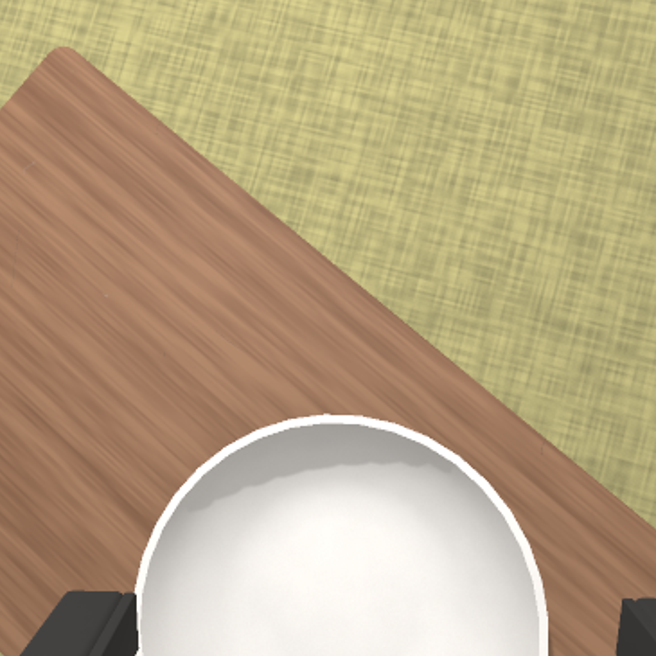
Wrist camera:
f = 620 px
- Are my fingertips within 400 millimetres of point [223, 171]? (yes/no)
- yes
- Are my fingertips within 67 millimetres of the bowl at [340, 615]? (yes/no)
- no
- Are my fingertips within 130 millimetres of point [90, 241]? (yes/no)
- no
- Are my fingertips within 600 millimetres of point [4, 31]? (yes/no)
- yes
